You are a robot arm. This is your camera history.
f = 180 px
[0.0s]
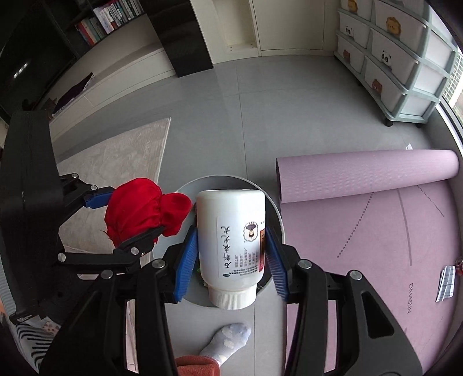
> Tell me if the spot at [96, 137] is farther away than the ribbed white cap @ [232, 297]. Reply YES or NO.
YES
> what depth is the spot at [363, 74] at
612 mm
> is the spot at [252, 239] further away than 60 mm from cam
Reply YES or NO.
YES
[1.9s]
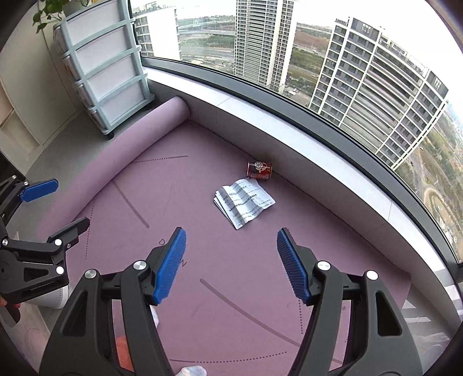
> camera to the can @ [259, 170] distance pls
653 mm
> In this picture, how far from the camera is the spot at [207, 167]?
725 mm
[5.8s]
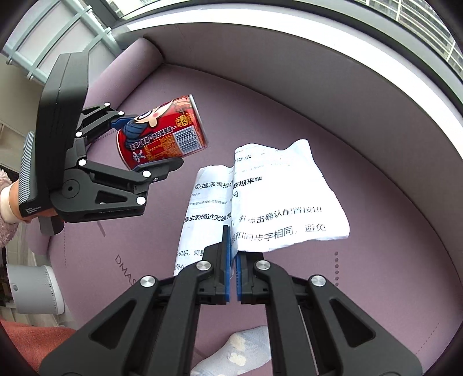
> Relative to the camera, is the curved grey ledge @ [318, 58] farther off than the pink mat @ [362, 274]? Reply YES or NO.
NO
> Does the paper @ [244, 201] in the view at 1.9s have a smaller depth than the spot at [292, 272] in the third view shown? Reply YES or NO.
NO
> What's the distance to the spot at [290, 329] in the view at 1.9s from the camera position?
425 mm
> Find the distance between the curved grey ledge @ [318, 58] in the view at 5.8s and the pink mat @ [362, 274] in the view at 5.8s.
344 mm
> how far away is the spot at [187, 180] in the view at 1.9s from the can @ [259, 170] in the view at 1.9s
284 mm
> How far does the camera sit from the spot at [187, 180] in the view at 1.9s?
695 mm
